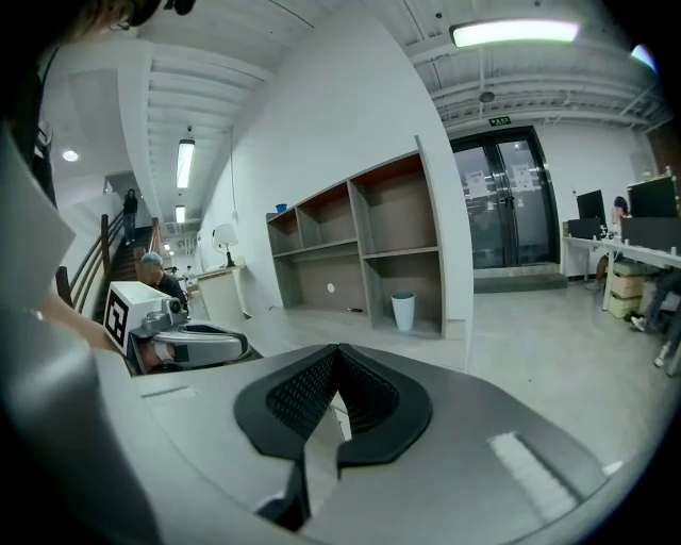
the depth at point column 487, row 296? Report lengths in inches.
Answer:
The depth is 79.3 inches.
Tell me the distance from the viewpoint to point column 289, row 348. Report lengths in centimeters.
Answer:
Roughly 53.1 centimeters.
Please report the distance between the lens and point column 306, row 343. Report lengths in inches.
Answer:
I'd estimate 21.8 inches.
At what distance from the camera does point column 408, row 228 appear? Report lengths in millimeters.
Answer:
The camera is 553 millimeters from point column 408, row 228.
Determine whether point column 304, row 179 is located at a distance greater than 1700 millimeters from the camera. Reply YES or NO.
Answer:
NO
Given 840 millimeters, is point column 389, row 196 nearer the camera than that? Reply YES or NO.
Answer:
YES
